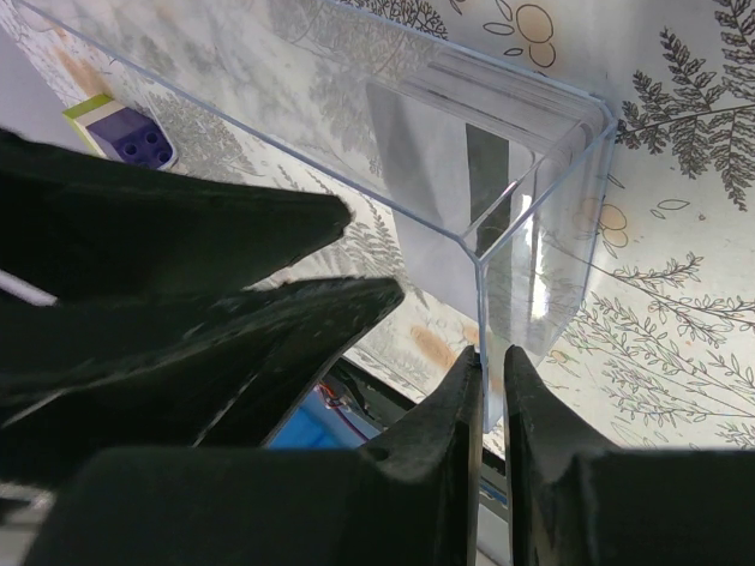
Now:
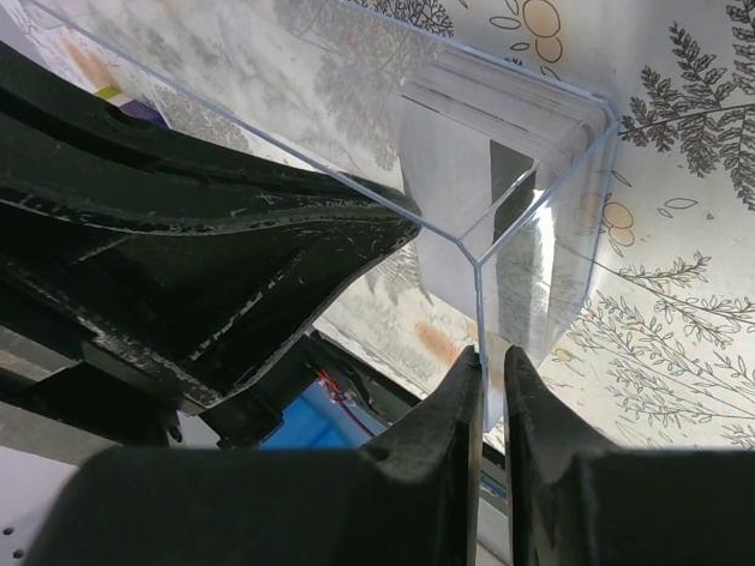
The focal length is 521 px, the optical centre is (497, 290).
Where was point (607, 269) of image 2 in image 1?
[602, 270]
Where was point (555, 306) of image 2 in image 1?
[554, 310]
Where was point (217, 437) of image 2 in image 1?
hidden
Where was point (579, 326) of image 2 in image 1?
[574, 328]
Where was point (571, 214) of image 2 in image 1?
[571, 218]
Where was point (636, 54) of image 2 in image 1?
[628, 58]
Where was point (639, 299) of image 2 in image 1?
[633, 299]
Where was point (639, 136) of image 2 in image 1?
[631, 138]
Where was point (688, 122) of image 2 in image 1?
[679, 125]
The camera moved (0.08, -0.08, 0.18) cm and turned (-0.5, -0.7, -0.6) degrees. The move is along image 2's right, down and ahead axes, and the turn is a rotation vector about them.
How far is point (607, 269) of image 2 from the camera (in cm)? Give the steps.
Same point in image 1: (602, 270)
Lens distortion: small
With the camera's turn undone = (602, 270) rotated by (0.5, 0.7, 0.6) degrees = (609, 267)
Disparity in x = 609 - 607 = 2 px, too small to triangulate
Depth by eye ≈ 17.8 cm
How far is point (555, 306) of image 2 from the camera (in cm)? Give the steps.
Same point in image 1: (554, 310)
Lens distortion: small
With the camera's turn undone = (554, 310) rotated by (0.5, 0.7, 0.6) degrees = (560, 306)
Disparity in x = 560 - 555 = 5 px, too small to triangulate
Depth by eye ≈ 17.8 cm
